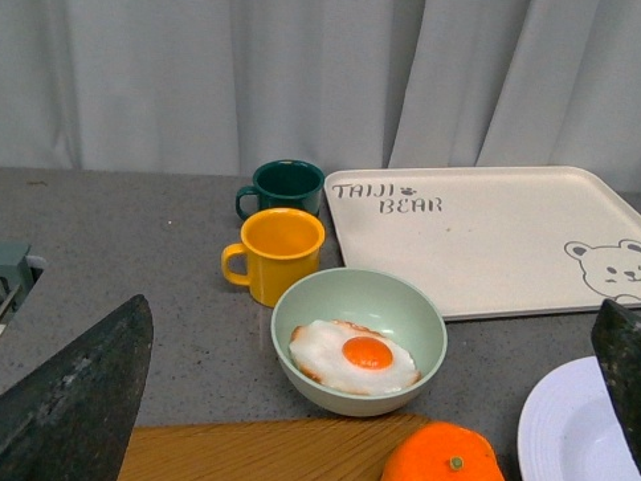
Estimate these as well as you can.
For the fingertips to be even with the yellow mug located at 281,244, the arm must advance 35.2 centimetres.
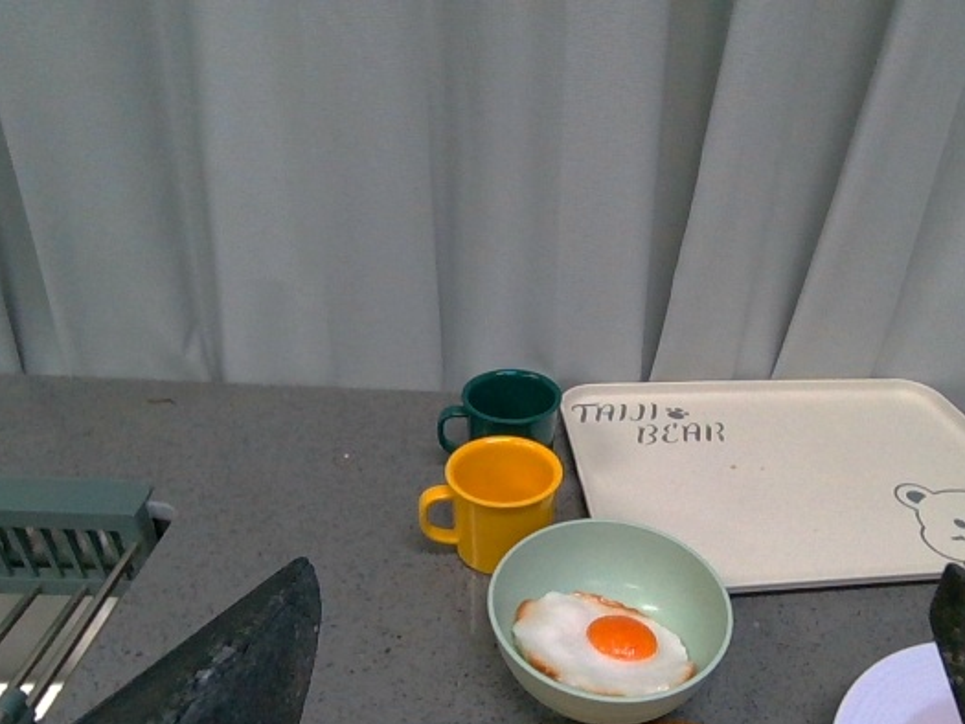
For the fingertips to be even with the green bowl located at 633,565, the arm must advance 28.2 centimetres.
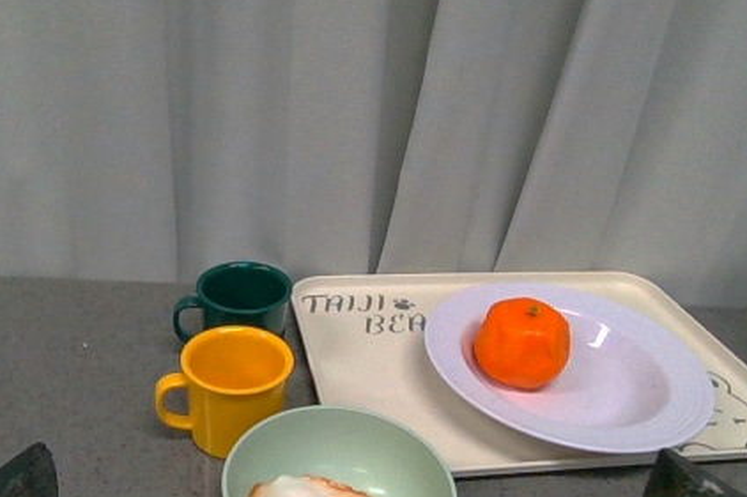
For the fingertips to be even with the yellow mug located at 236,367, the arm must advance 35.5 centimetres.
